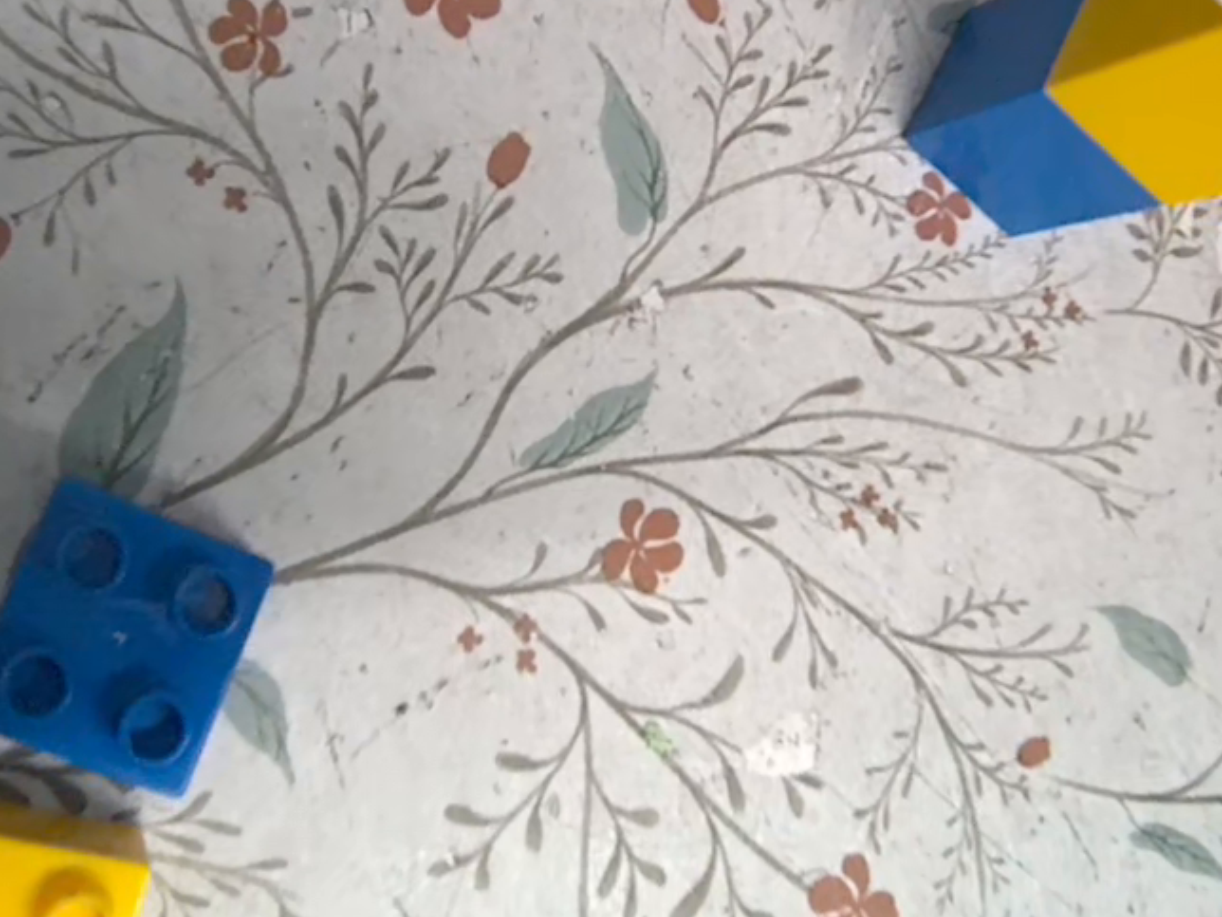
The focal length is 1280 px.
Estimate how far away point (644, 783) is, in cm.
21.7
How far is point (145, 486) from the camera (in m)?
0.192
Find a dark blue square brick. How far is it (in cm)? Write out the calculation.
Pixel: (118, 635)
Edge pixels: (9, 596), (230, 687)
Span in pixels = √((230 − 9)² + (687 − 596)²) = 239 px
Real span ≈ 3.1 cm
Depth = focal length × real span / span in pixels = 1280 × 3.1 / 239 = 16.6 cm
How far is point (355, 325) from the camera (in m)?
0.206
